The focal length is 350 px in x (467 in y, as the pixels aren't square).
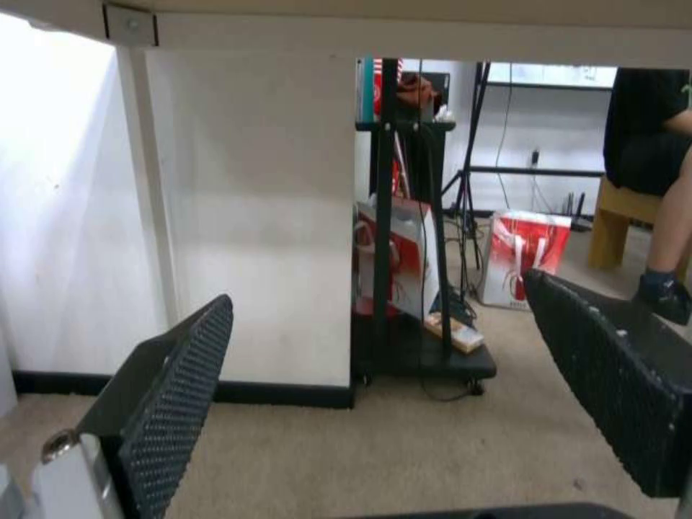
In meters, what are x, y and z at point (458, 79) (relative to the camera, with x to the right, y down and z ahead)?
(0.806, -1.061, 2.651)

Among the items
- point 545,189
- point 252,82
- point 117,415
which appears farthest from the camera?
point 545,189

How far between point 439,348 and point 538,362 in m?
0.39

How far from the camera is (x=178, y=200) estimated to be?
0.83 meters

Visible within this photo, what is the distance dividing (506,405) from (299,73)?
0.87m

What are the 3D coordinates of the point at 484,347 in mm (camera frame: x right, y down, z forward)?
(411, 188, 1099)

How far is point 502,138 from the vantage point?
2853 mm

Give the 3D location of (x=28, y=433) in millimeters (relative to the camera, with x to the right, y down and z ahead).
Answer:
(-807, 310, 853)

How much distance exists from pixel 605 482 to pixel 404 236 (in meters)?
0.65

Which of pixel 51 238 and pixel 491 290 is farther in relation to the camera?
pixel 491 290

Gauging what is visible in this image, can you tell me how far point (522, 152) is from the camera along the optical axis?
2878 millimetres

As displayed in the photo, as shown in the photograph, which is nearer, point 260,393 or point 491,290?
point 260,393

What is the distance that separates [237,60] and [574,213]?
9.792 ft

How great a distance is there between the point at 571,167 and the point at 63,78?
10.733 feet

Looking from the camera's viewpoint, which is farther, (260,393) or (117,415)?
(260,393)

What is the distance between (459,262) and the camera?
1.96 metres

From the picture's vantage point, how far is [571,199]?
9.405ft

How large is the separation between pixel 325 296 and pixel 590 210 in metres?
2.87

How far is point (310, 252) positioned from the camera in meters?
0.86

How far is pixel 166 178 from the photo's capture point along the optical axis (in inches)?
32.11

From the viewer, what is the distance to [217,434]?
0.87 m

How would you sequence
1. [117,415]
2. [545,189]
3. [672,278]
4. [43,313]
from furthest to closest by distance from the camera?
[545,189], [672,278], [43,313], [117,415]

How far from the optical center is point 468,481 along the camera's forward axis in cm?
79.2
